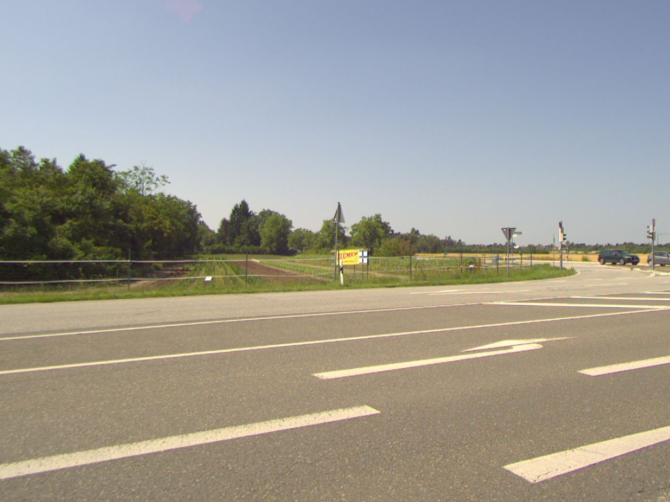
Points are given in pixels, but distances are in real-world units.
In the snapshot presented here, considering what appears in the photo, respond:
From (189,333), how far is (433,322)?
162 inches

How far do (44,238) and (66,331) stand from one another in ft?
118

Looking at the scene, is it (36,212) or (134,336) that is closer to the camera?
(134,336)

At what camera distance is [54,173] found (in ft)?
183

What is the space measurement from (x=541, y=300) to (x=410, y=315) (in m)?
4.55

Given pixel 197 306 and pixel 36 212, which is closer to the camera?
pixel 197 306

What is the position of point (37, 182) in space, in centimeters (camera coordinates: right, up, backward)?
(-2296, 506, -4193)

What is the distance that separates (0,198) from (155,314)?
37071 millimetres

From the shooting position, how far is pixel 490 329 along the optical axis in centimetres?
876

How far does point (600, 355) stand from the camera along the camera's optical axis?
7.04 meters

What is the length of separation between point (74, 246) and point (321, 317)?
36.6 m

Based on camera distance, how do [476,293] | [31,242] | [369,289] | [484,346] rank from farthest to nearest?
[31,242] > [369,289] > [476,293] > [484,346]

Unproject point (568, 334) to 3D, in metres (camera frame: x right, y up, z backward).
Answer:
(3.73, -1.28, -8.44)

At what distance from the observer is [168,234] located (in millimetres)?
74226

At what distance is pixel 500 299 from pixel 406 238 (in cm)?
6364

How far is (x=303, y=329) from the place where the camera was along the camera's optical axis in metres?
8.51

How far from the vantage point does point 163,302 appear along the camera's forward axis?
12.7 m

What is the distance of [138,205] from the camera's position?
65668mm

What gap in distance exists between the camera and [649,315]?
10782 millimetres

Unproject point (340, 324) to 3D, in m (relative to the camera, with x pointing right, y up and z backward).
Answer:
(0.10, -1.21, -9.11)

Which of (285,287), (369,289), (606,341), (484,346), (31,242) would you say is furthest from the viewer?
(31,242)

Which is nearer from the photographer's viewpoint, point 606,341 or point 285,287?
point 606,341

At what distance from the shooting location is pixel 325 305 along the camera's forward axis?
11.4 meters
